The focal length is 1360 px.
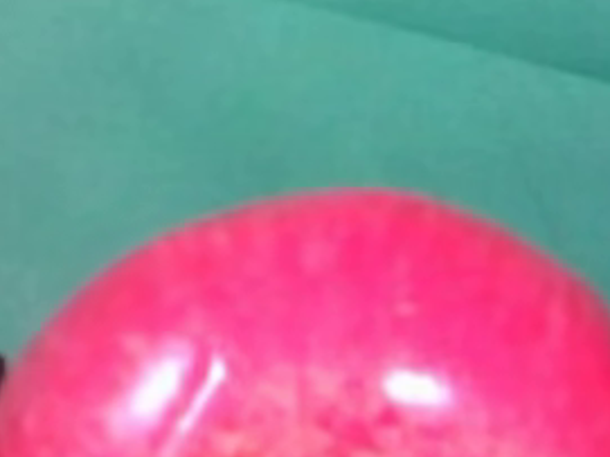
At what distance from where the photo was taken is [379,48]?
217mm

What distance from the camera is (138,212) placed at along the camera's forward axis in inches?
8.47

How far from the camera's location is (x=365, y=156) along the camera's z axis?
0.216 metres

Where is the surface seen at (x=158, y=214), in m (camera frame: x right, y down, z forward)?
(-0.023, -0.002, 0.215)

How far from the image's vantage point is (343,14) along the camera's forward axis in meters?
0.218

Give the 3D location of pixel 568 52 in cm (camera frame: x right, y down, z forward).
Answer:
(4.2, -2.8, 21.8)

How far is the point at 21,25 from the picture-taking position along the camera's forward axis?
0.217m

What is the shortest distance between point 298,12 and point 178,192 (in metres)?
0.034

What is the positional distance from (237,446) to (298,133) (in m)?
0.128

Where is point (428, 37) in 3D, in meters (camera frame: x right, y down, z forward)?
(0.020, -0.031, 0.218)

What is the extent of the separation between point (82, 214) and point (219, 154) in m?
0.024

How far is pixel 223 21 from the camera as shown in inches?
8.55

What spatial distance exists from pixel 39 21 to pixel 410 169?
0.064 m

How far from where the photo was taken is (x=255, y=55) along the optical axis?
21.7 cm

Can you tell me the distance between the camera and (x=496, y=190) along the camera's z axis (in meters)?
0.216

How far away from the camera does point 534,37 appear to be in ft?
0.715
